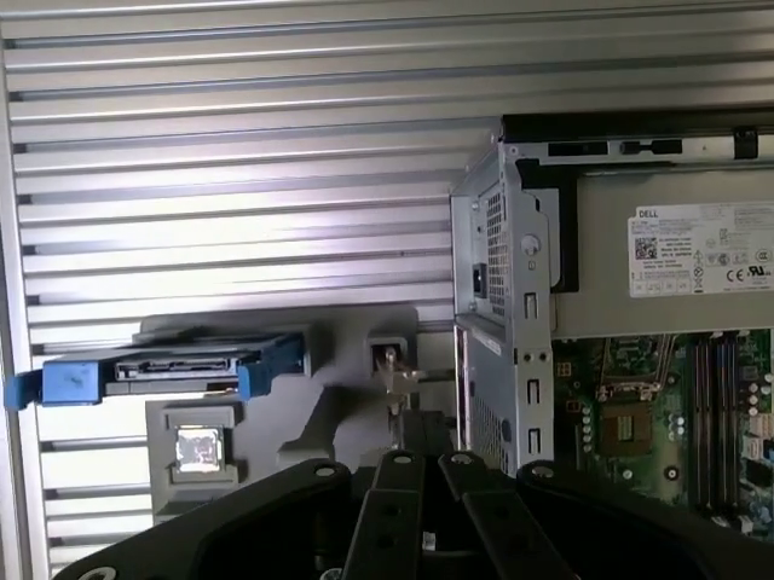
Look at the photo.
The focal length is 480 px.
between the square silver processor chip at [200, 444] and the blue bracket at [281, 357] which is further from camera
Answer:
the square silver processor chip
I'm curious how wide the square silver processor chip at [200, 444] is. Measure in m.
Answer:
roughly 0.036 meters
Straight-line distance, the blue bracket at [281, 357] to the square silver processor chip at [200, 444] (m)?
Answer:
roughly 0.137 meters
